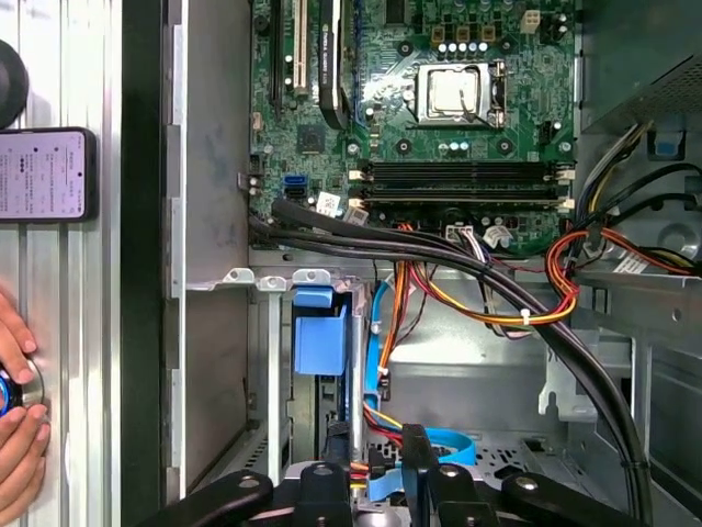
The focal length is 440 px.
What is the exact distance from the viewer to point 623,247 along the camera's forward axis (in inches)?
11.17

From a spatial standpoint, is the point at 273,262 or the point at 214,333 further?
the point at 273,262

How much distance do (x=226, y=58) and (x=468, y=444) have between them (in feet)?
0.950

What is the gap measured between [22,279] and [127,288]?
27.7cm

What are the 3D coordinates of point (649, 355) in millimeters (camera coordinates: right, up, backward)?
(154, -45, -222)

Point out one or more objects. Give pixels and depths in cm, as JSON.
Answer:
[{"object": "phone", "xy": [44, 174], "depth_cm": 36.6}]

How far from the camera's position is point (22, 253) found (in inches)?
15.08

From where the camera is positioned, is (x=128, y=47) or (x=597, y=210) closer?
(x=128, y=47)

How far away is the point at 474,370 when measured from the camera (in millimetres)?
346

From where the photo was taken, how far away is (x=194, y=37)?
0.838 feet

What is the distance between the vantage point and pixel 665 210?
1.061ft

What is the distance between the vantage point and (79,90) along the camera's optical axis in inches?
14.74

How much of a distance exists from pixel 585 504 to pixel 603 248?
253 millimetres

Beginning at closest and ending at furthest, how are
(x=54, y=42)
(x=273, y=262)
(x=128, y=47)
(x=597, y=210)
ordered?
(x=128, y=47) → (x=597, y=210) → (x=273, y=262) → (x=54, y=42)

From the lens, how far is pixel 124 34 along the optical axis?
18.6cm

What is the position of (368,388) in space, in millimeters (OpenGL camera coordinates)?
(10, -73, -265)

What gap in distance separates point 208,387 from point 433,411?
0.585ft

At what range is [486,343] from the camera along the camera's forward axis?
1.132 ft
